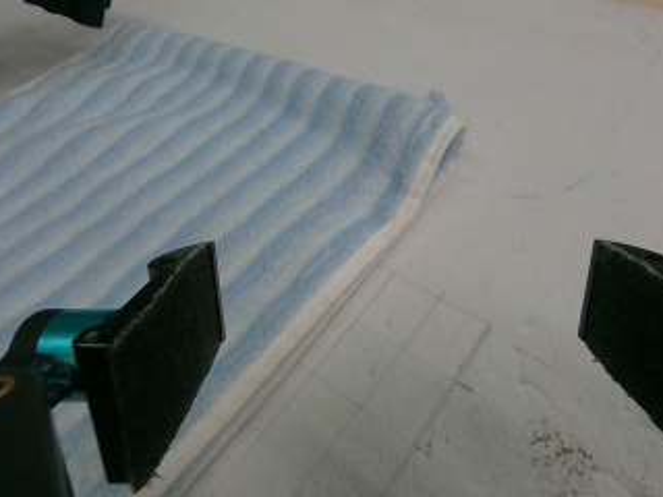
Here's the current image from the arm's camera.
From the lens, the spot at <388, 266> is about 17.2 cm away.
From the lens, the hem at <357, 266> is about 17.3 cm away.
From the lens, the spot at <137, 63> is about 30.3 cm away.
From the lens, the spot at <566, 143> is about 20.2 cm away.
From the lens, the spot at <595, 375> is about 13.4 cm away.
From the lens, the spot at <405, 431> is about 13.3 cm away.
